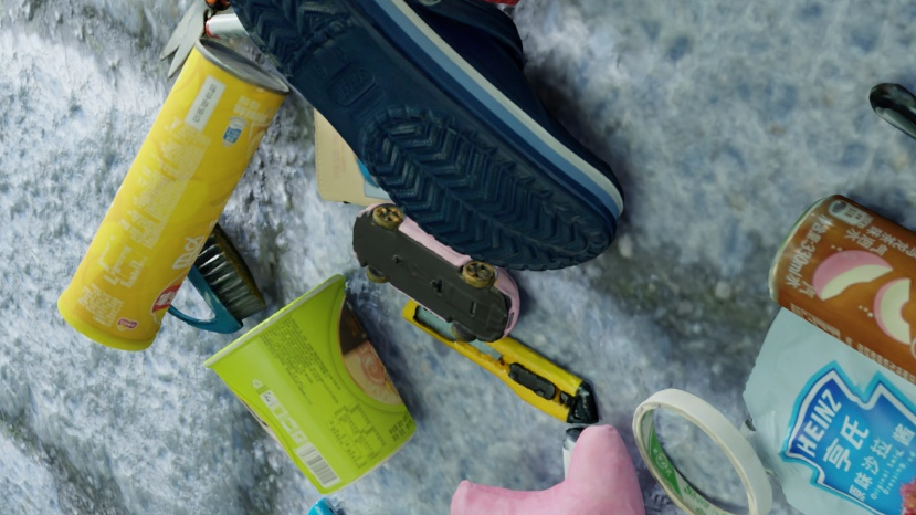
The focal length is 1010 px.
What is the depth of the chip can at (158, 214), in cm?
69.6
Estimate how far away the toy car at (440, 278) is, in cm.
63.0
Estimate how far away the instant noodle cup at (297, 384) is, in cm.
69.5
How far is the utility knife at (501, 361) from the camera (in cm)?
63.8
